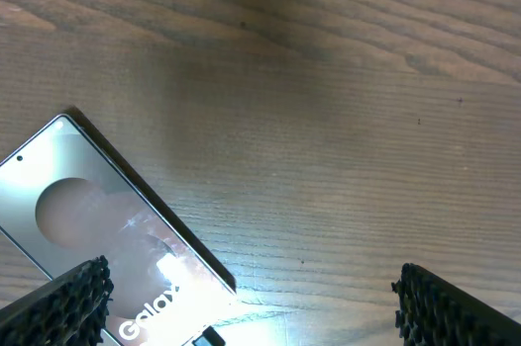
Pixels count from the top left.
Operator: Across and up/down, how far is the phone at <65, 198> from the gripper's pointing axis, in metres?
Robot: 0.121 m to the left, 0.032 m down
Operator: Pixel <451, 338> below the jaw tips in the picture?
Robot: yes
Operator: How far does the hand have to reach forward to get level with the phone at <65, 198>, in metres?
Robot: 0.099 m
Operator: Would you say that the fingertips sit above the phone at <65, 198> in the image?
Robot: no
